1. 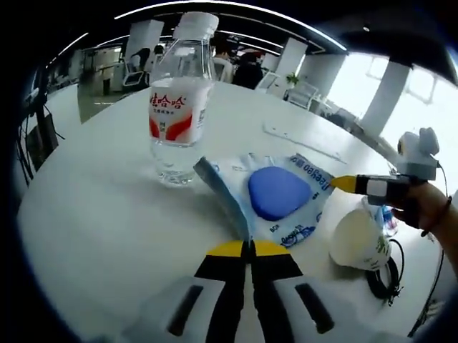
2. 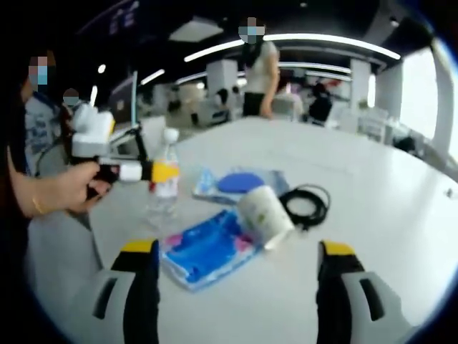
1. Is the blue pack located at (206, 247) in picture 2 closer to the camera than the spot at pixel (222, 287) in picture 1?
No
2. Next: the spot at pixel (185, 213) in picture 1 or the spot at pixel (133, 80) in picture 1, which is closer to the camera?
spot at pixel (185, 213) in picture 1
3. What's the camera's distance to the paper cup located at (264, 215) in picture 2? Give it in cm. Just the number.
20.8
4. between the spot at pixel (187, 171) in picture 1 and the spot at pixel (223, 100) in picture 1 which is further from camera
spot at pixel (223, 100) in picture 1
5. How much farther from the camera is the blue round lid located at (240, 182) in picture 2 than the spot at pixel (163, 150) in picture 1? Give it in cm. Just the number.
23.5
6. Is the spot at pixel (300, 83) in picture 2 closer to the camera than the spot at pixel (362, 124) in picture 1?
No
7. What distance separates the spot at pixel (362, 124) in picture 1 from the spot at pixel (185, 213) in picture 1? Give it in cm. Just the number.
332.0
